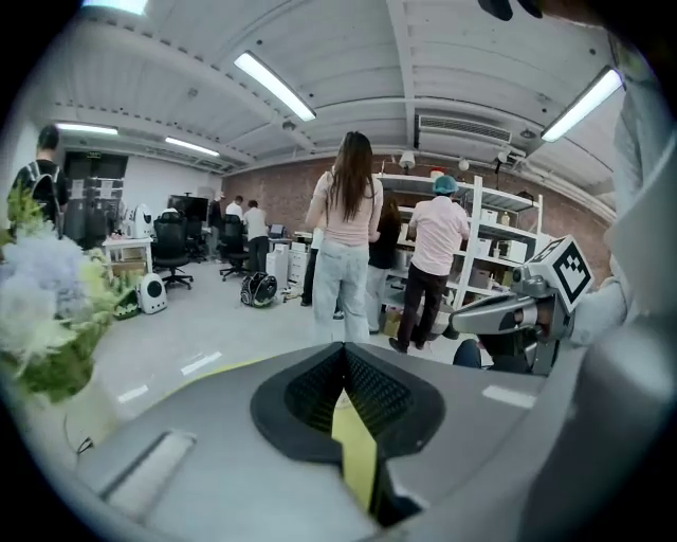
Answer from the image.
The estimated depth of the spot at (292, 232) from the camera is 326.8 centimeters.
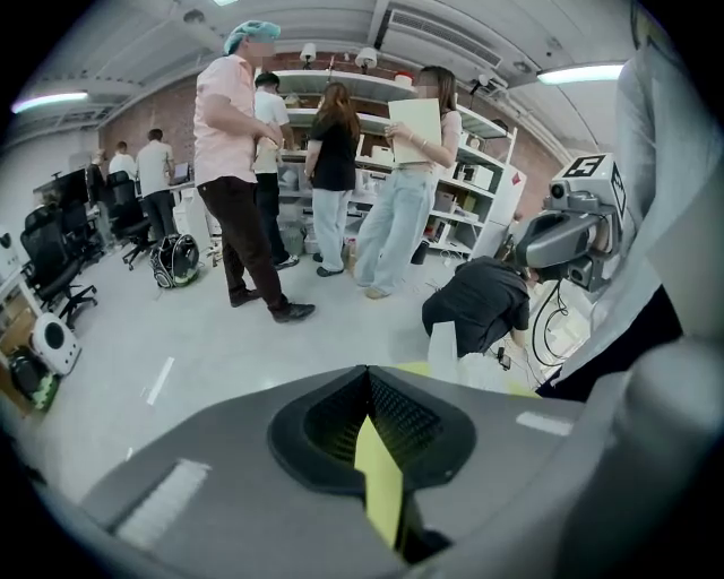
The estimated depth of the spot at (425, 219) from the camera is 92.6 centimeters.
